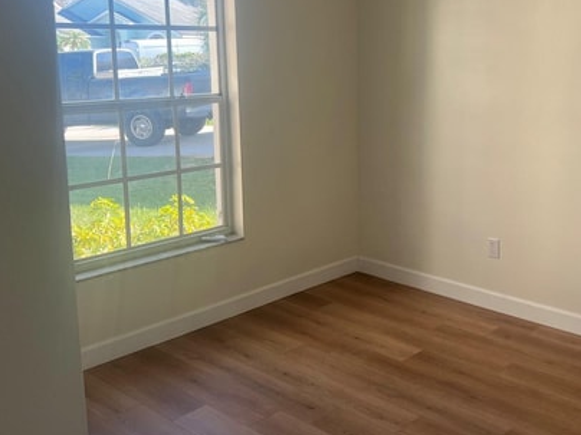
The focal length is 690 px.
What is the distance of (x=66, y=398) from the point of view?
1.41 meters

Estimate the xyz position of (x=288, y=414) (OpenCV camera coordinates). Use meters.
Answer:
(0.00, 0.75, 2.72)

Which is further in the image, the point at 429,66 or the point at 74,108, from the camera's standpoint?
the point at 429,66

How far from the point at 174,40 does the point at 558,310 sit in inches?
90.5

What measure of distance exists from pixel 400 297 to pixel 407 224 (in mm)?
429

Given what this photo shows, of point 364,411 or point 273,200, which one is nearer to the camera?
point 364,411

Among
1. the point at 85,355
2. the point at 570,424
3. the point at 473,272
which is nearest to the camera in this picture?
the point at 570,424

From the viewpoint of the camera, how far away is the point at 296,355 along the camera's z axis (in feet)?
10.6

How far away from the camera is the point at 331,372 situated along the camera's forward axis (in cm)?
305

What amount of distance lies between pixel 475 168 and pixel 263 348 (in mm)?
1422

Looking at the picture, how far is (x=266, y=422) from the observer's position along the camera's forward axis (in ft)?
8.76

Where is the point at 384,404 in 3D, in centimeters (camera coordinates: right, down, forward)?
(37, 73, 276)

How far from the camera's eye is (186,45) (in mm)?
3347

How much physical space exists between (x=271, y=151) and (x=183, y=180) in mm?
520

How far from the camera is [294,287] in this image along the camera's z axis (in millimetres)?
3983

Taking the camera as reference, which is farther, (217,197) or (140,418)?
(217,197)

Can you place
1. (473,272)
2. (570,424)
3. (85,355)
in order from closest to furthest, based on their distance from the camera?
(570,424) < (85,355) < (473,272)

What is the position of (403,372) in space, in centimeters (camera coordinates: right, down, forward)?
(49, 67, 302)

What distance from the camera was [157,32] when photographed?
3205mm

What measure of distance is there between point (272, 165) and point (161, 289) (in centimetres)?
87

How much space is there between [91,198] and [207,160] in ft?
2.12

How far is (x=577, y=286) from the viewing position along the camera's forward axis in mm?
3294

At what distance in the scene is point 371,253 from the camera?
425 centimetres
